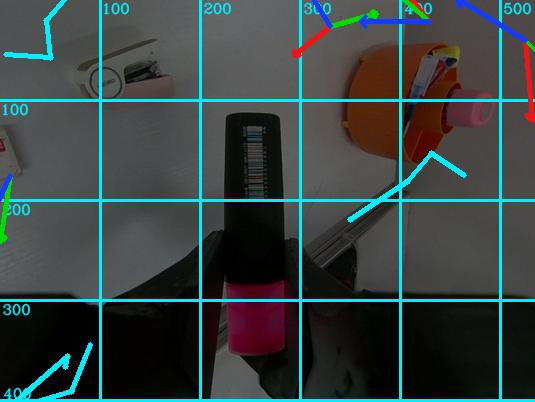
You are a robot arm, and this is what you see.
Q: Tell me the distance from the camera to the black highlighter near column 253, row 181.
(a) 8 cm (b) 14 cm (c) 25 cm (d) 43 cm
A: b
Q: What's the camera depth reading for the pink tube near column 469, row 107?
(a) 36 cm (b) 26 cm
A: a
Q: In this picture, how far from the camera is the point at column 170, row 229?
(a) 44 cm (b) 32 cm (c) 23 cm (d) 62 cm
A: b
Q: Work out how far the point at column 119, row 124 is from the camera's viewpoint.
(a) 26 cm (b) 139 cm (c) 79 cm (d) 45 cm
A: a
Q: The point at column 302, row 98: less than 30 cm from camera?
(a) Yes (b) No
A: b
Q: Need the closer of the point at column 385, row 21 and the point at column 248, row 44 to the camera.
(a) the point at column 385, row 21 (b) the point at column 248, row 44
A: b
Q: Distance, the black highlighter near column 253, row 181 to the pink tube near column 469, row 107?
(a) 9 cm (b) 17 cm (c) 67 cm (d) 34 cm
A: d
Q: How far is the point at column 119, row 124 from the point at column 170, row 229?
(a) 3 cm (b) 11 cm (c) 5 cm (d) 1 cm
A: b
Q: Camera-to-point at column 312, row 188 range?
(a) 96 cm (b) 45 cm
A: b
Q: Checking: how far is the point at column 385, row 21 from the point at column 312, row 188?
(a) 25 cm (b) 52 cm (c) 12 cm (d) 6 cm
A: a
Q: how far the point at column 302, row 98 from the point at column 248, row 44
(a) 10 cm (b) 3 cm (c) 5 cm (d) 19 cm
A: a
